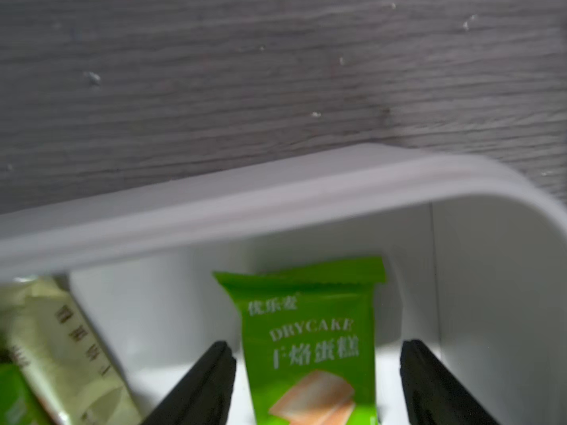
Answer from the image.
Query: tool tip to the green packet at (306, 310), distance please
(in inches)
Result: 0.9in
